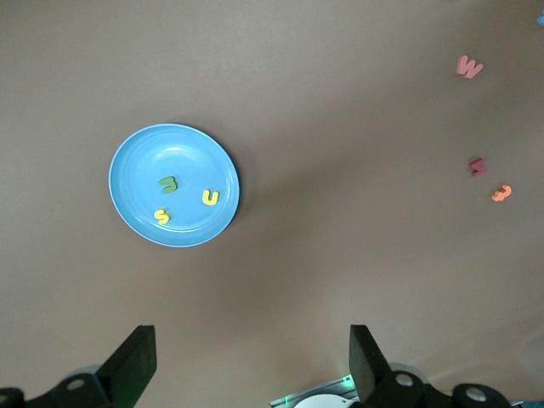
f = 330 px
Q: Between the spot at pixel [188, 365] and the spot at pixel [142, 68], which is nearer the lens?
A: the spot at pixel [142, 68]
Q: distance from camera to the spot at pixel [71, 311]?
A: 604 millimeters
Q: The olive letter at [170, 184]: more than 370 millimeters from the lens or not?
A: yes
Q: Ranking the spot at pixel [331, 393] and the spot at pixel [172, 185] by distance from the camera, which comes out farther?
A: the spot at pixel [331, 393]
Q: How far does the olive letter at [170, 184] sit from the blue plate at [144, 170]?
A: 44 millimeters
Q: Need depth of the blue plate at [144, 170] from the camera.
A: 512 millimeters
